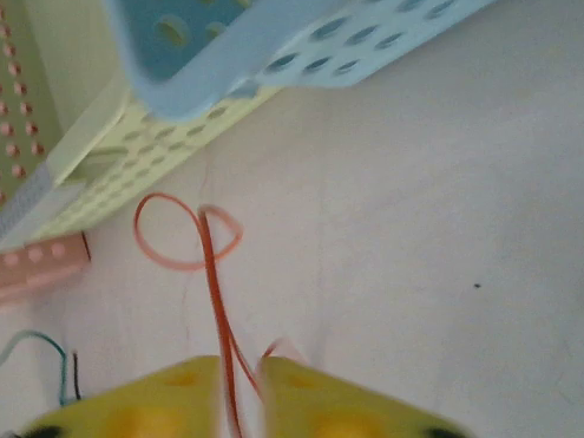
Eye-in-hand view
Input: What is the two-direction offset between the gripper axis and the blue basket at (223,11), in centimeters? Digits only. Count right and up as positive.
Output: (-0.6, +6.4)
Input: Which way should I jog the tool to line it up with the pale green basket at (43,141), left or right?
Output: left
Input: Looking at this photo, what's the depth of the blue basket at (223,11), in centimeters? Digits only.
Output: 13.2
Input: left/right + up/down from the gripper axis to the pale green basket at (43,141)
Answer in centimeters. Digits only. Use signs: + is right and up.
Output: (-13.1, -2.3)
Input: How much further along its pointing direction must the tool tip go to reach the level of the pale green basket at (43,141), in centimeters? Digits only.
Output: 22.3
